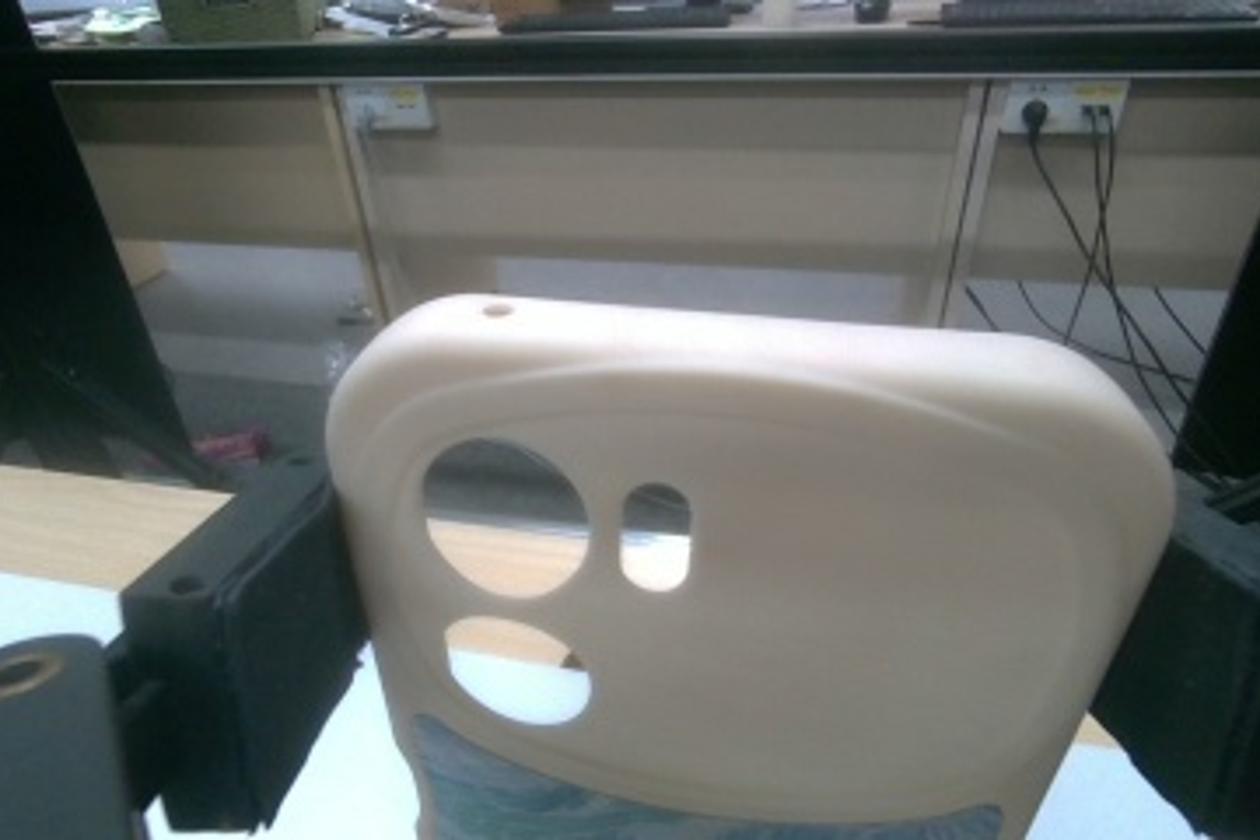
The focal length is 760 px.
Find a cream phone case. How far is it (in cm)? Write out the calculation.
Position in the image: (757, 579)
Edges: (358, 567), (1153, 567)
Span in pixels = 1153 - 358 = 795 px
Physical span ~ 8.0 cm
Depth = focal length * physical span / span in pixels = 760 * 8.0 / 795 = 7.6 cm
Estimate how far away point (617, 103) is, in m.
1.385
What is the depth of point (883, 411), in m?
0.067
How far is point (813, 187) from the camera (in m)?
1.394
